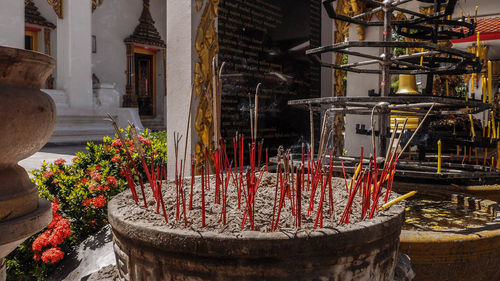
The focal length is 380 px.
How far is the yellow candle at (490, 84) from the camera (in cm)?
244.1
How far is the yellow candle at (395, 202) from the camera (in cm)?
131.9
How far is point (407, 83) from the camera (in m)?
3.355
